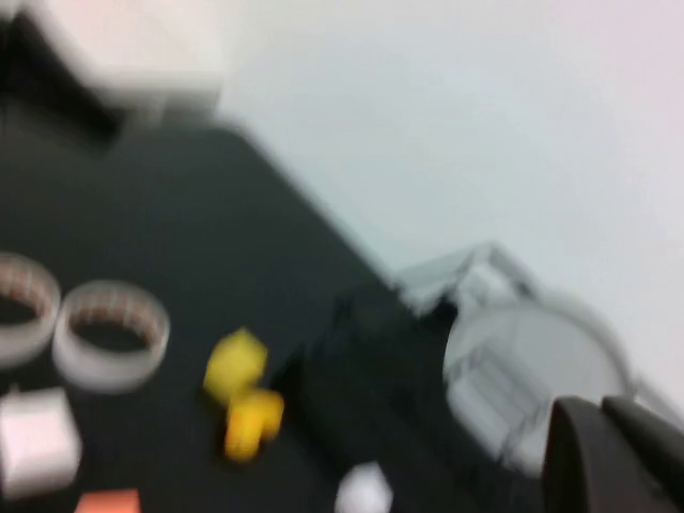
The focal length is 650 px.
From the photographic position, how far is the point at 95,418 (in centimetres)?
51.0

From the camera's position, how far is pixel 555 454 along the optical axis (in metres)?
0.11

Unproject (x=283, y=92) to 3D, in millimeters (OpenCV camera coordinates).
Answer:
(-79, -255, 930)

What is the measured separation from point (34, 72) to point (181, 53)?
2.300 feet

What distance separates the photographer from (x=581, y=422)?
10.3 centimetres

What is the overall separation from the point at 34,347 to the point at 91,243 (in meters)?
0.14

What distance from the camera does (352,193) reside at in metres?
0.91

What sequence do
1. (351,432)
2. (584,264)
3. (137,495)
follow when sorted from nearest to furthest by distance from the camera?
(137,495), (351,432), (584,264)

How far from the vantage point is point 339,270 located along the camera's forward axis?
767mm

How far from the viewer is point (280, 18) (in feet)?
2.93

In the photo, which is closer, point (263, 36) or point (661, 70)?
point (661, 70)

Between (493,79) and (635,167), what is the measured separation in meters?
0.18

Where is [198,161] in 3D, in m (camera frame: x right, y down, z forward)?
(-0.174, -0.135, 0.805)

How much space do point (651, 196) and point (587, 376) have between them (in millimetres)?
199

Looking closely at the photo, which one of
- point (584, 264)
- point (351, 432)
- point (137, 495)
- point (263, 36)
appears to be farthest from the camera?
point (263, 36)

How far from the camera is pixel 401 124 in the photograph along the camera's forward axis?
83.0 cm

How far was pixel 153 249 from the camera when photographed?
0.67 meters

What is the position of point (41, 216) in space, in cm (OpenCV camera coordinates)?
(-29.0, -5.3, 63.6)

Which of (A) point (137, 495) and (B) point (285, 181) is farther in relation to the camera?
(B) point (285, 181)

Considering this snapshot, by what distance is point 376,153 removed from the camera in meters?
0.87

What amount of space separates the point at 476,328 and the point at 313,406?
0.22 metres

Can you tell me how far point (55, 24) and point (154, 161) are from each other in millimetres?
224
